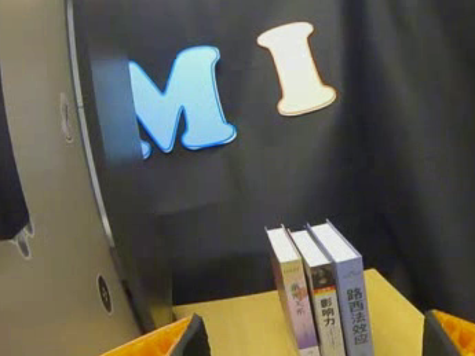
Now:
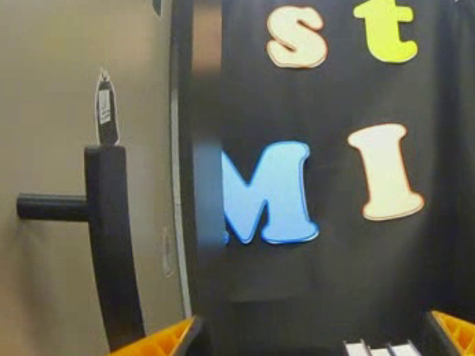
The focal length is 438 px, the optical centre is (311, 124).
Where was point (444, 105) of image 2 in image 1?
[350, 1]
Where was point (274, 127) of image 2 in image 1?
[183, 34]
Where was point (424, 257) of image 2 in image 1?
[341, 148]
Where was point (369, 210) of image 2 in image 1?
[284, 107]
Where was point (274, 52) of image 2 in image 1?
out of view
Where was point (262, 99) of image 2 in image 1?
[168, 9]
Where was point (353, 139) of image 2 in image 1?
[262, 39]
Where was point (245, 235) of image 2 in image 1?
[165, 144]
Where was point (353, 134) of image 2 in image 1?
[261, 34]
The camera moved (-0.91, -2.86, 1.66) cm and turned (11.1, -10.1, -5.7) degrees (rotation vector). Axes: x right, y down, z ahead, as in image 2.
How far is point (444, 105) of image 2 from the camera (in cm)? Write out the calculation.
Same point in image 1: (350, 1)
Lens distortion: too large to triangulate
Estimated depth ≈ 46.1 cm
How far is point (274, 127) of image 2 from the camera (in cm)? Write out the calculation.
Same point in image 1: (183, 34)
Lens distortion: too large to triangulate
Estimated depth ≈ 42.8 cm
